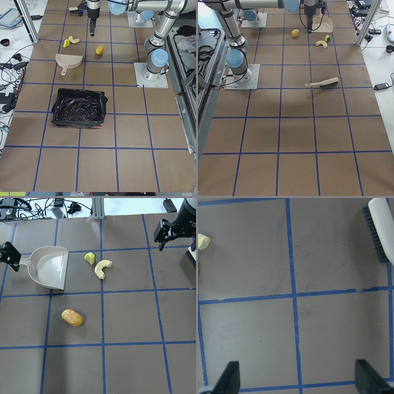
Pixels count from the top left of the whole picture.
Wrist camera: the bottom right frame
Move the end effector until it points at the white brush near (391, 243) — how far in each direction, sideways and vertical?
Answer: The lateral and vertical move bringing the gripper in line with the white brush near (391, 243) is 22.5 cm right and 14.9 cm up.
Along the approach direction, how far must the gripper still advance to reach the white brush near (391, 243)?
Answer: Moving straight along its axis, the tool tip reaches the level of the white brush near (391, 243) after 26.3 cm.
